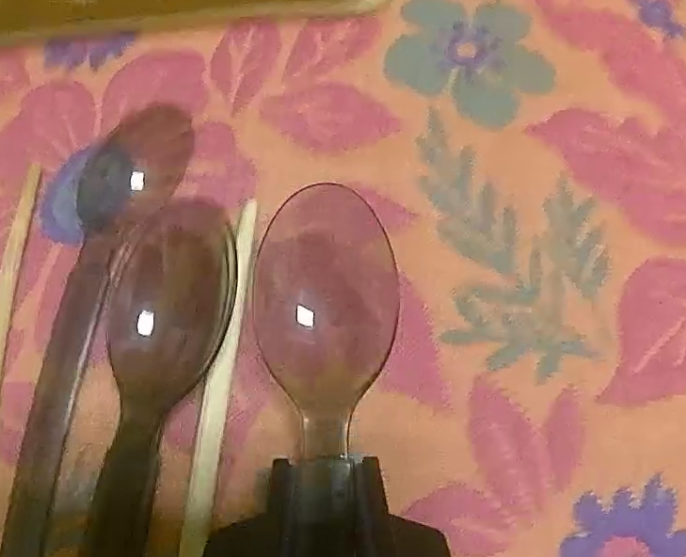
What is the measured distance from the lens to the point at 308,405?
0.440 ft

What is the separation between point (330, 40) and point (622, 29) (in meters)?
0.12

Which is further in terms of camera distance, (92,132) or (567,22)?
(567,22)

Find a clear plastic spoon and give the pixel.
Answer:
(327,304)

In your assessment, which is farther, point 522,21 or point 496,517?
point 522,21

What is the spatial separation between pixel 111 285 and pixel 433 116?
0.11 meters

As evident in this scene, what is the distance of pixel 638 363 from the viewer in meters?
0.14

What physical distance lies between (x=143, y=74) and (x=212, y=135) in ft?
0.14

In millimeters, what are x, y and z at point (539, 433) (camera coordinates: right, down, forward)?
(49, 37, 133)

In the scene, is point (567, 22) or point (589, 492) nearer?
point (589, 492)

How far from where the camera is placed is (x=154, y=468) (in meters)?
0.13

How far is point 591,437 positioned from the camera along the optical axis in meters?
0.13

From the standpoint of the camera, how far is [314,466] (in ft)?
0.41

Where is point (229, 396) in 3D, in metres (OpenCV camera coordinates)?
(-0.028, 0.028, 0.136)

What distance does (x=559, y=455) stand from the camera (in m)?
0.13

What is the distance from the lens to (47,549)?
0.392 feet

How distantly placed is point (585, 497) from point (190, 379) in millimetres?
101

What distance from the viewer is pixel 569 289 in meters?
0.15

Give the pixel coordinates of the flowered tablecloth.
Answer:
[660,199]
